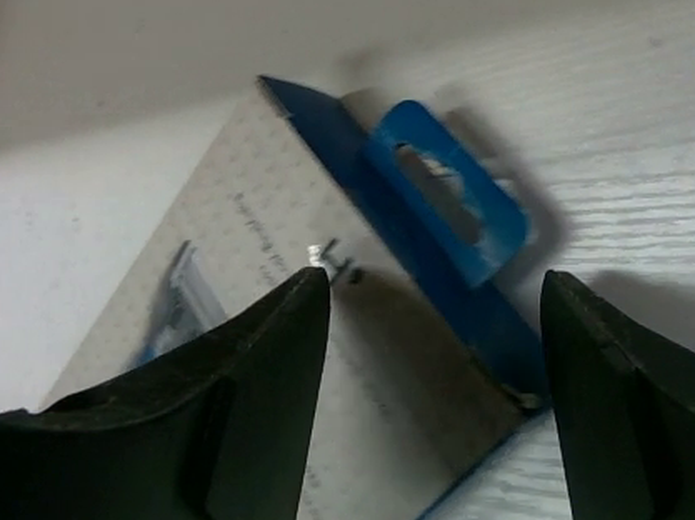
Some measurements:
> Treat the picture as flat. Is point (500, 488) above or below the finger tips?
Below.
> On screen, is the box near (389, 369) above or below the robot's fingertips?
Below.
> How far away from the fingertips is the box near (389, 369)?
2.3 centimeters.
